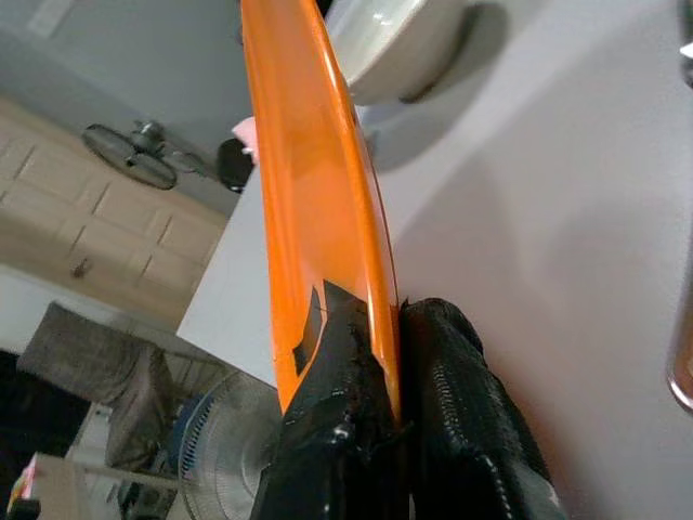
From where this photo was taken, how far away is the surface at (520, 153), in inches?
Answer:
8.8 in.
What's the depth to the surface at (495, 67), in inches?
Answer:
10.7 in.
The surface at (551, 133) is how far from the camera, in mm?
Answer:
212 mm.
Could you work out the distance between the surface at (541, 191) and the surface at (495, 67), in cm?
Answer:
11.2 cm.
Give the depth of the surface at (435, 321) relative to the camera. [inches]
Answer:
3.1 in.
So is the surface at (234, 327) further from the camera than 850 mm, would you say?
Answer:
No.
